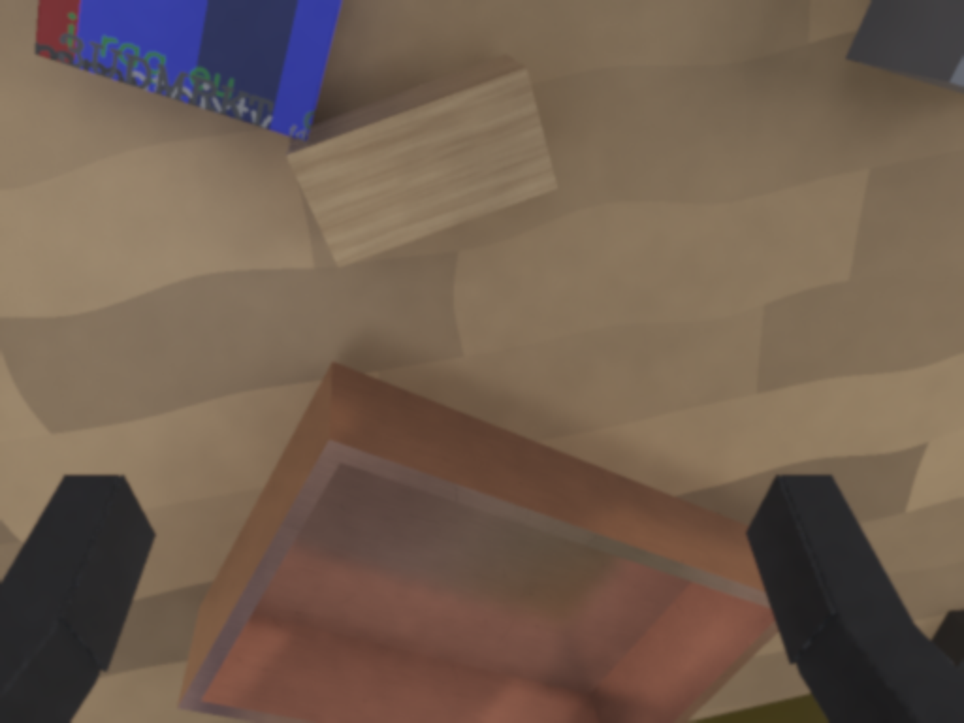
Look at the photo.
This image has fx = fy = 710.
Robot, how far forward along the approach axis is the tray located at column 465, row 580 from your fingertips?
4 in.

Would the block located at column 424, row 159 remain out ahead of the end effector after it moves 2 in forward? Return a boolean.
True

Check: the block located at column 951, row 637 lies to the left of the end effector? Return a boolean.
False

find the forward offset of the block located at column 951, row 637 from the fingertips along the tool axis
4 in.

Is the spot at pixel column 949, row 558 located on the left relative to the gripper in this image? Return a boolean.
False

